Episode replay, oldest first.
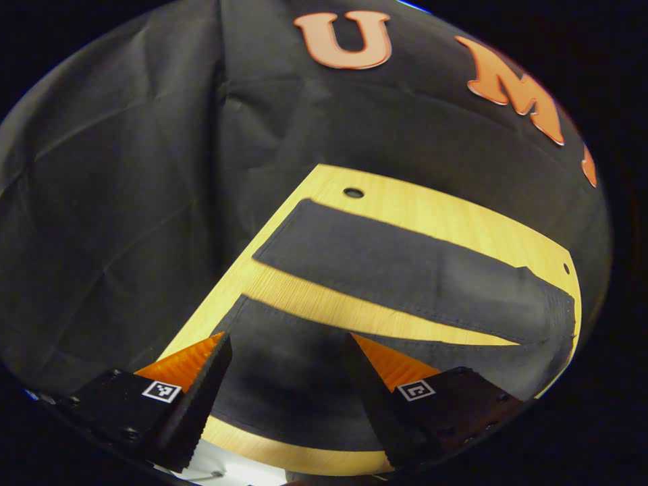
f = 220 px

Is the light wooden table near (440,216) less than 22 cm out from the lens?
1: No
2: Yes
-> 1: No
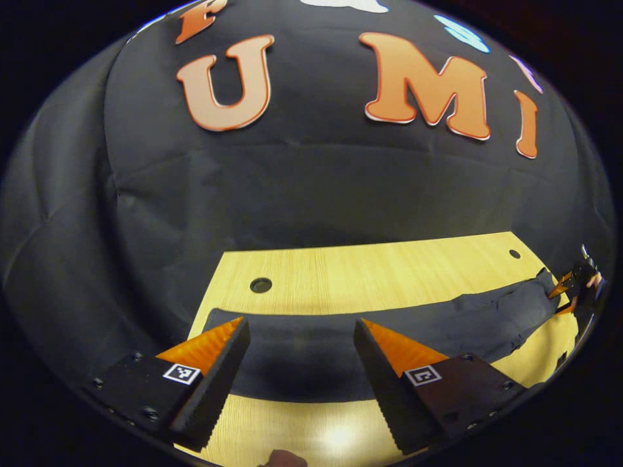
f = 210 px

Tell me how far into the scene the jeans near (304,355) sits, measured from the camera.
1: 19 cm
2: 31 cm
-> 2: 31 cm
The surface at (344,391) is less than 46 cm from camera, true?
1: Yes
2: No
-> 1: Yes
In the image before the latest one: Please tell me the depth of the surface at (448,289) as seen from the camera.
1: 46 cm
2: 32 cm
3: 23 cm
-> 2: 32 cm
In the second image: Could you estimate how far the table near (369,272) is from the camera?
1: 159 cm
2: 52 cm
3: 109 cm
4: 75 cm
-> 2: 52 cm
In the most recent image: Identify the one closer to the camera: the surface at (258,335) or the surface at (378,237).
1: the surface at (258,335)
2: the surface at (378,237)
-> 1: the surface at (258,335)
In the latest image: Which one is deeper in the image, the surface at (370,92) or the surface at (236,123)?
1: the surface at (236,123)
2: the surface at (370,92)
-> 1: the surface at (236,123)
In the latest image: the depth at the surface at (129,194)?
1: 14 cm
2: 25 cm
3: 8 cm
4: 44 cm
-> 4: 44 cm
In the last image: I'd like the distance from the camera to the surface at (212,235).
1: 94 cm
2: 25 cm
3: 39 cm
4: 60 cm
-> 4: 60 cm
